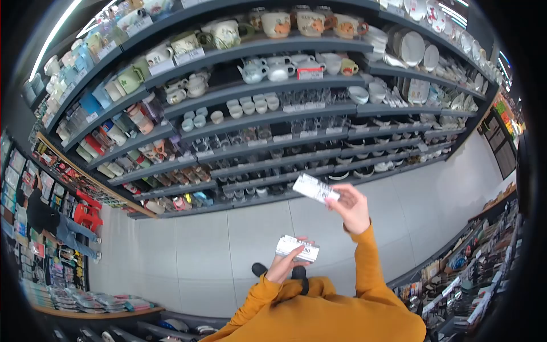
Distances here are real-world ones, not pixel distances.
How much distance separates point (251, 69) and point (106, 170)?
122.5 cm

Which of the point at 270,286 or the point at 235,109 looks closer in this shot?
the point at 270,286

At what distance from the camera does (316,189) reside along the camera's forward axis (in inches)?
13.32

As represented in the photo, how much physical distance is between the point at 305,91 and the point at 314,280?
2.778 ft

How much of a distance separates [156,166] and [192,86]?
65.4 cm

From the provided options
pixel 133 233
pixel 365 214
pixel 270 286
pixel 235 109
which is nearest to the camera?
pixel 365 214

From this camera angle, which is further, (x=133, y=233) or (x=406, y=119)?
(x=133, y=233)

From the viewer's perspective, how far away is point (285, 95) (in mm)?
766

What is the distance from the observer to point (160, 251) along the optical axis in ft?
5.051

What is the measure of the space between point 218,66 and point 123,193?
4.347 ft

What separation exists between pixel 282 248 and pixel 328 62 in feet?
2.279

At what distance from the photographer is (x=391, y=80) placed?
80.8 centimetres

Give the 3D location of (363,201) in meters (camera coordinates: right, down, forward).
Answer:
(0.206, 0.054, 0.315)

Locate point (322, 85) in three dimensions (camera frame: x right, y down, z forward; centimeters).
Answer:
(30.1, -45.6, 77.2)

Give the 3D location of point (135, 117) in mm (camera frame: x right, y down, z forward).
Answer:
(-606, -269, 631)

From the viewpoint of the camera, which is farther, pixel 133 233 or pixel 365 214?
pixel 133 233

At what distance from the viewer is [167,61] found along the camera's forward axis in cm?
44.1

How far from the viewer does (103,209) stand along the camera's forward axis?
1842 mm

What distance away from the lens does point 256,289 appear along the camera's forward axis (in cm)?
36.6

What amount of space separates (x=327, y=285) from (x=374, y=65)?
917 mm

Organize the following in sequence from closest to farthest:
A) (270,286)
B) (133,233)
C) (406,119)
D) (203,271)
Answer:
(270,286) → (406,119) → (203,271) → (133,233)

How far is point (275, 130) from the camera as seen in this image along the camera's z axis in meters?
0.930

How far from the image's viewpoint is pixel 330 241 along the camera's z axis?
1.500 metres
